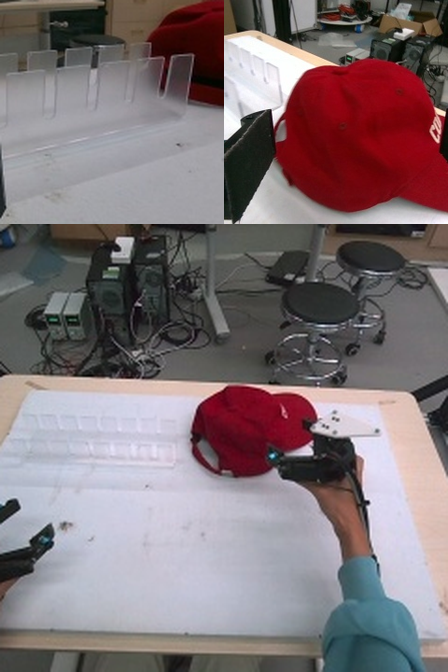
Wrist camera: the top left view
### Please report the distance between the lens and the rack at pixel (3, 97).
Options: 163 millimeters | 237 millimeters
237 millimeters

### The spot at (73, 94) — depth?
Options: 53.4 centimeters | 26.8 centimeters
26.8 centimeters

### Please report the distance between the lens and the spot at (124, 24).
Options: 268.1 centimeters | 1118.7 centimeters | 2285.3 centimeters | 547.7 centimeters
268.1 centimeters

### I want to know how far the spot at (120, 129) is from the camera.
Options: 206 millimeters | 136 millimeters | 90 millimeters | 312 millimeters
312 millimeters

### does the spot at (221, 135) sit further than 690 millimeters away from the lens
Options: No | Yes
No

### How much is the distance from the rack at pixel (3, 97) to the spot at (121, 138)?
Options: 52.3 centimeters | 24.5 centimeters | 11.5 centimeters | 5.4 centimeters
11.5 centimeters

